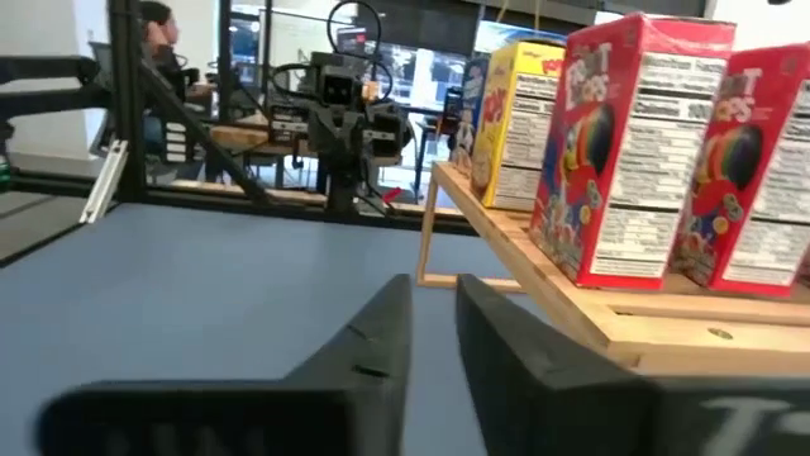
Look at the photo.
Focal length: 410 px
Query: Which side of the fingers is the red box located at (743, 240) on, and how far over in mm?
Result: right by 158
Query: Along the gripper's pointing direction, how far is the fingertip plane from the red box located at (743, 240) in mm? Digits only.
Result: 90
